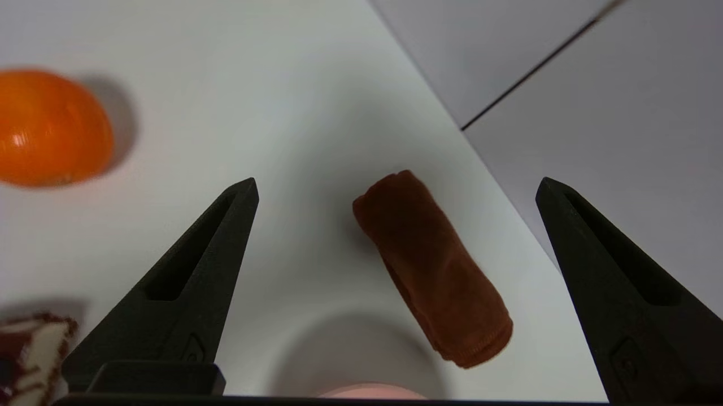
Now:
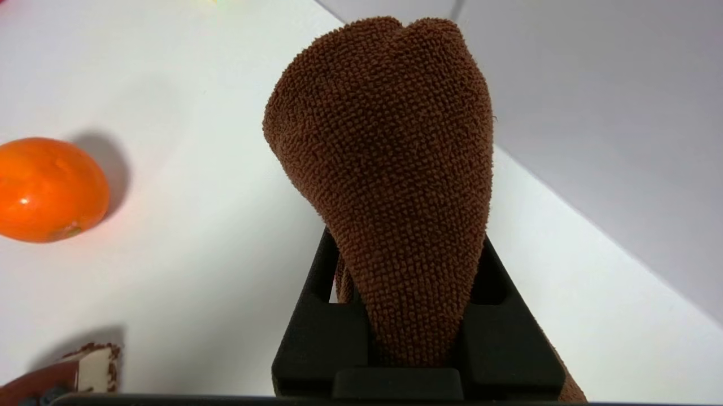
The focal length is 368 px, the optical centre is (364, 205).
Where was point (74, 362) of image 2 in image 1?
[25, 335]
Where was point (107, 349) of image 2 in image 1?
[65, 325]
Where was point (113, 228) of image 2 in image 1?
[104, 188]
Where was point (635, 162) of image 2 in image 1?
hidden
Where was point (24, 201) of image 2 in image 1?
[19, 141]
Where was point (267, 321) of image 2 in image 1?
[248, 330]
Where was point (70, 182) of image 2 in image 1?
[76, 132]
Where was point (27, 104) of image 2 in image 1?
[37, 23]
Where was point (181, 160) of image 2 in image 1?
[197, 134]
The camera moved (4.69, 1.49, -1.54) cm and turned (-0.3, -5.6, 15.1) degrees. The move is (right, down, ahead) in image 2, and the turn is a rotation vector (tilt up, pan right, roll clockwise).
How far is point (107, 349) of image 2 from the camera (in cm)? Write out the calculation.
In image 1: (65, 325)
Lens distortion: small
Corrected for the turn = (65, 325) rotated by (0.3, 5.6, -15.1) degrees = (158, 379)
Shift in x = 158 - 107 = 51 px
Pixels from centre = 158 - 364 = -206 px
Depth = (focal length * move right - pixels from centre * move ahead) / shift = (368 * 4.69 - (-206) * (-1.54)) / 51 = (1725.92 - 317.24) / 51 = 1408.68 / 51 = 27.6 cm
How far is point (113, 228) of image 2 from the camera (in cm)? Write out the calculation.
In image 1: (104, 188)
Lens distortion: small
Corrected for the turn = (104, 188) rotated by (0.3, 5.6, -15.1) degrees = (158, 247)
Shift in x = 158 - 113 = 45 px
Pixels from centre = 158 - 364 = -206 px
Depth = (focal length * move right - pixels from centre * move ahead) / shift = (368 * 4.69 - (-206) * (-1.54)) / 45 = (1725.92 - 317.24) / 45 = 1408.68 / 45 = 31.3 cm
